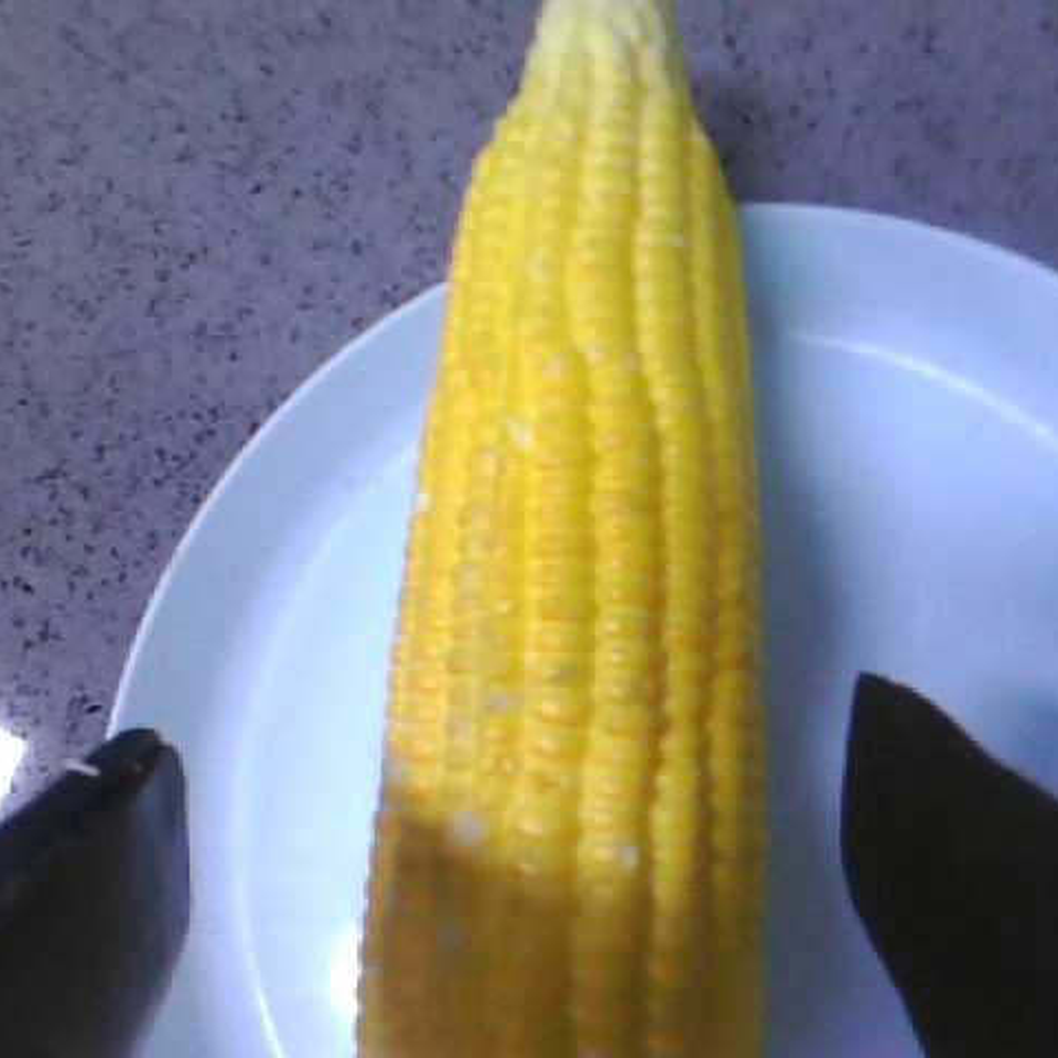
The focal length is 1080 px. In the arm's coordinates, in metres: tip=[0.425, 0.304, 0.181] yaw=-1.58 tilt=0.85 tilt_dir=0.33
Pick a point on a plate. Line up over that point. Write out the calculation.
Plate: at (948, 441)
Where the gripper would land: (553, 812)
Offset right in the picture ≈ 0.050 m
Offset up in the picture ≈ 0.058 m
Picture right, in the arm's axes = (cos(yaw), sin(yaw)) = (cos(-1.58), sin(-1.58)) = (-0.009, -1.000)
Picture up, in the arm's axes = (-sin(yaw), cos(yaw)) = (1.000, -0.009)
Move = offset right · picture right + offset up · picture up = 0.050 · (-0.009, -1.000) + 0.058 · (1.000, -0.009) = (0.058, -0.051) m
Goal = tip + move = (0.425, 0.304) + (0.058, -0.051) = (0.483, 0.253) m
Length of the move = √(0.058² + (-0.051)²) = 0.077 m
Lined up before the move (within 0.02 m)? 0.077 ≥ 0.02, so no
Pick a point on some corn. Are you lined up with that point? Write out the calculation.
Corn: at (574, 554)
Where the gripper would land: (553, 812)
Offset right in the picture ≈ 0.005 m
Offset up in the picture ≈ 0.028 m
Picture right, in the arm's axes = (cos(yaw), sin(yaw)) = (cos(-1.58), sin(-1.58)) = (-0.009, -1.000)
Picture up, in the arm's axes = (-sin(yaw), cos(yaw)) = (1.000, -0.009)
Move = offset right · picture right + offset up · picture up = 0.005 · (-0.009, -1.000) + 0.028 · (1.000, -0.009) = (0.028, -0.005) m
Goal = tip + move = (0.425, 0.304) + (0.028, -0.005) = (0.453, 0.299) m
Length of the move = √(0.028² + (-0.005)²) = 0.028 m
Lined up (within 0.02 m)? 0.028 ≥ 0.02, so no
